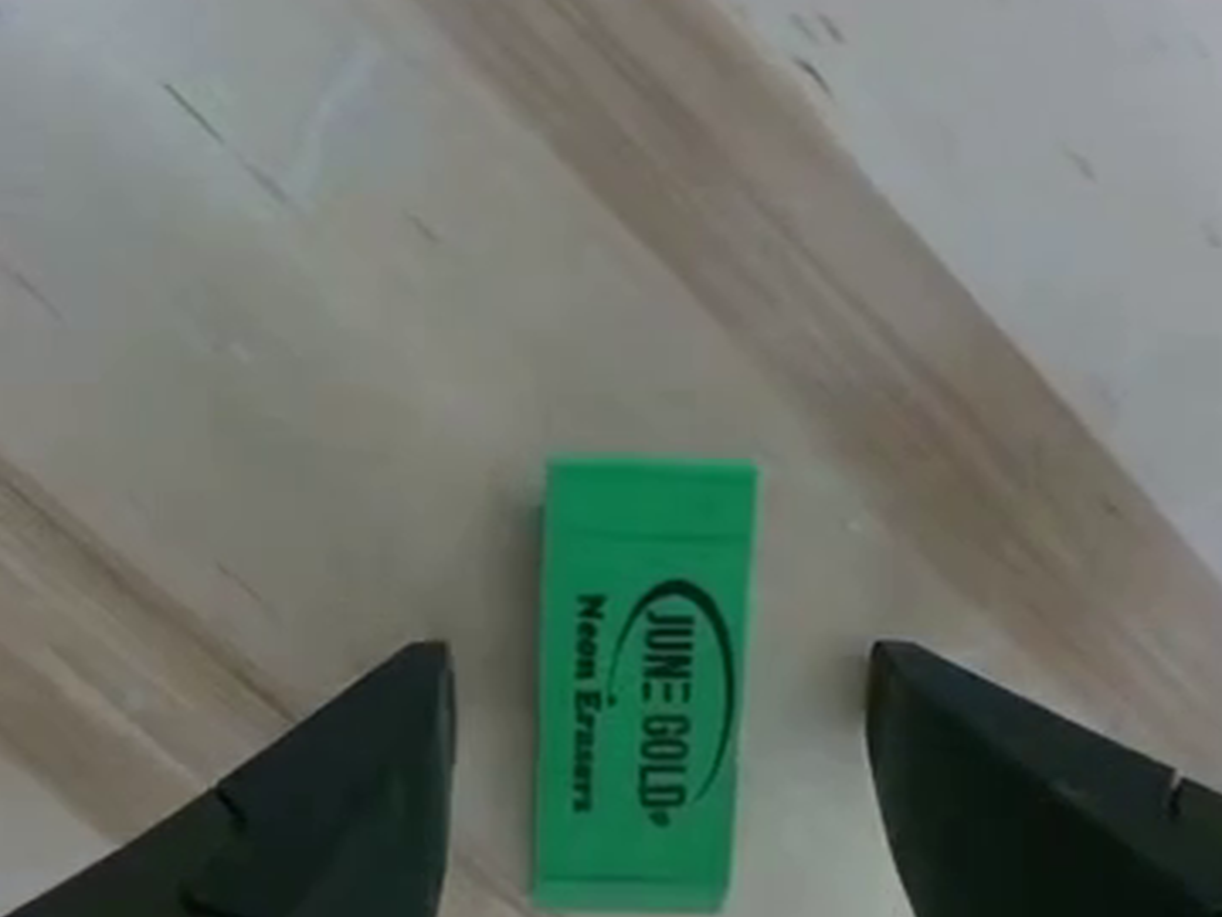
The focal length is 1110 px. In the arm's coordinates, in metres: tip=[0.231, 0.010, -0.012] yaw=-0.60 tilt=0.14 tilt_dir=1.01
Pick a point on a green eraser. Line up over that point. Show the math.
Green eraser: at (646, 677)
Spot straight below the gripper: (692, 687)
Offset right in the picture ≈ -0.004 m
Offset up in the picture ≈ 0.003 m
Picture right, in the arm's axes = (cos(yaw), sin(yaw)) = (cos(-0.60), sin(-0.60)) = (0.825, -0.565)
Picture up, in the arm's axes = (-sin(yaw), cos(yaw)) = (0.565, 0.825)
Move = offset right × picture right + offset up × picture up = -0.004 × (0.825, -0.565) + 0.003 × (0.565, 0.825) = (-0.002, 0.005) m
Goal = tip + move = (0.231, 0.010) + (-0.002, 0.005) = (0.229, 0.015) m
Distance to move = √((-0.002)² + 0.005²) = 0.005 m
Lined up already (within 0.02 m)? 0.005 < 0.02, so yes
